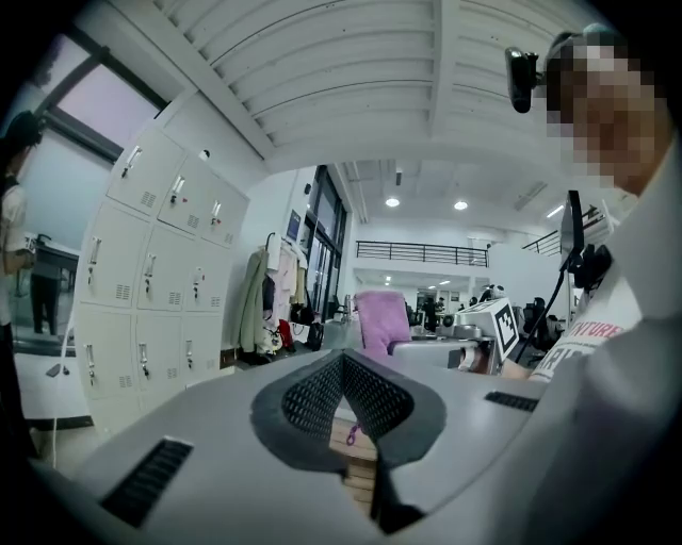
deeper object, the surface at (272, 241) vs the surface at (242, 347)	The surface at (272, 241).
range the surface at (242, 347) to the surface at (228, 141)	7.2 ft.
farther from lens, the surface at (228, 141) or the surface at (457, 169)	The surface at (457, 169).
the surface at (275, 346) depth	6.1 ft.
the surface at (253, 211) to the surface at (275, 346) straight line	5.7 ft.
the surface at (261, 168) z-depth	5.9 ft.
